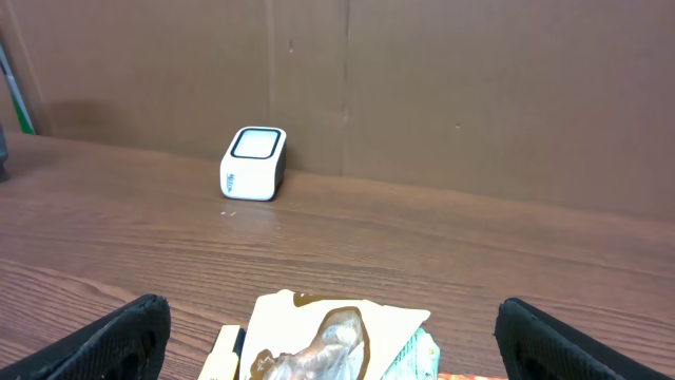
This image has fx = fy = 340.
Give me the depth of point <290, 353>.
It's roughly 10.1 in from the lens.
Estimate how far point <290, 353> lies from point <345, 134> in the physical scene.
They're about 16.6 in apart.
Point <499, 184> nearer to the lens than point <54, 238>?
Nope.
Ranking point <639, 285> and point <292, 109> by distance from the camera, which comes out farther?
point <292, 109>
How far does the camera sit from point <345, 134>?
Depth: 24.2 in.
For this image, determine the depth of point <595, 36>.
I'd say 17.8 in.
Straight-line distance, point <595, 36> to point <54, 238>?
Straight line: 29.9 in.
